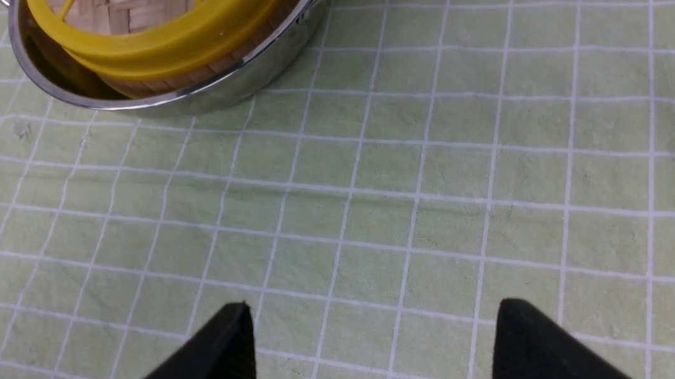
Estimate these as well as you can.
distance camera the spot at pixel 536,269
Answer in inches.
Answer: 13.8
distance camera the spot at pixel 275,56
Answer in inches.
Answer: 16.0
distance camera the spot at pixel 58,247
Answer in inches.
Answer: 17.9
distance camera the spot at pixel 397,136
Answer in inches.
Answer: 16.2
